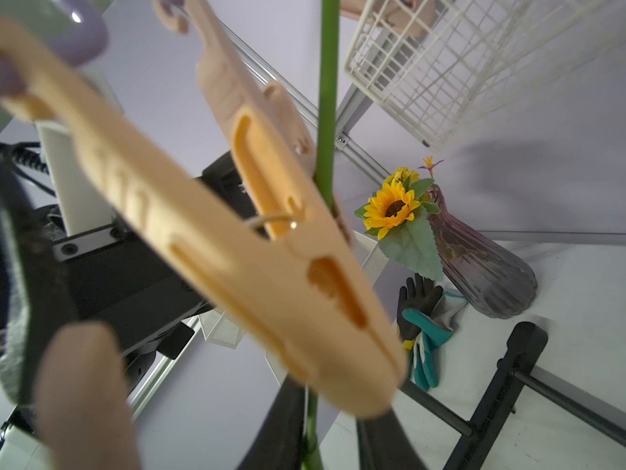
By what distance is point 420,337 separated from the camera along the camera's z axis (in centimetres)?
50.0

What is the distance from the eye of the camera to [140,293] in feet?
0.425

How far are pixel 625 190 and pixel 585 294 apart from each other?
12.7 centimetres

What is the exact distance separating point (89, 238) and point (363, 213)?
0.983ft

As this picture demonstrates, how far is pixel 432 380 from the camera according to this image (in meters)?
0.443

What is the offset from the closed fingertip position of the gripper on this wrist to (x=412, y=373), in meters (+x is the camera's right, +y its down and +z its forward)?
(0.183, 0.193, 0.392)

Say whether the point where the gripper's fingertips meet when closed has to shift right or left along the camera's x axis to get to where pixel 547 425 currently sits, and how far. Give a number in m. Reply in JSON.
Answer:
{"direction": "right", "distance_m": 0.261}

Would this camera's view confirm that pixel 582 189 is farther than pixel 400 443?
Yes

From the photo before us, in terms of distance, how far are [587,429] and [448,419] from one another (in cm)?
13.3

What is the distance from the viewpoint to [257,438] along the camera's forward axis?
6.7 cm

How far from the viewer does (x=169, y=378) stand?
63.2cm

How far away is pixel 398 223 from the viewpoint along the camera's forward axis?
1.062ft

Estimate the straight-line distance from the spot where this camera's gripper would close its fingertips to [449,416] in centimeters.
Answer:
32.3

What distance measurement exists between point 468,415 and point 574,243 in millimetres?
288

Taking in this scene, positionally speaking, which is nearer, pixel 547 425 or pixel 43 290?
pixel 43 290

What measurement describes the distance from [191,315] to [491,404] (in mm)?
383

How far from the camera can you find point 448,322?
478 mm

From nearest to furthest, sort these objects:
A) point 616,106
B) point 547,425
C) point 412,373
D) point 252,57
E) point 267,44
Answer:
point 616,106
point 547,425
point 412,373
point 267,44
point 252,57

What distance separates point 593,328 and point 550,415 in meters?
0.109

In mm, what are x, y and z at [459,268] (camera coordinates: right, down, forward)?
(224, 48, 390)

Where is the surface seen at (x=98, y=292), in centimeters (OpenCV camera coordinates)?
(-10.2, 2.6, 13.3)

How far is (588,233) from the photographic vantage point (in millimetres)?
369

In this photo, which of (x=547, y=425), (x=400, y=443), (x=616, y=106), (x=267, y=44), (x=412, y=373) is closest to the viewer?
(x=400, y=443)

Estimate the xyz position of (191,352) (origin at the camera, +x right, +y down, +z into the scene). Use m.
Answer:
(-0.280, 0.254, 0.635)

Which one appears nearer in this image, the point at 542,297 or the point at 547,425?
the point at 547,425

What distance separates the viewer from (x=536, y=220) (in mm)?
433

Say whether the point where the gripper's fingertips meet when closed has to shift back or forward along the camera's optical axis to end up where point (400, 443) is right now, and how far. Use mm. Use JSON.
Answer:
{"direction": "back", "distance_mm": 34}
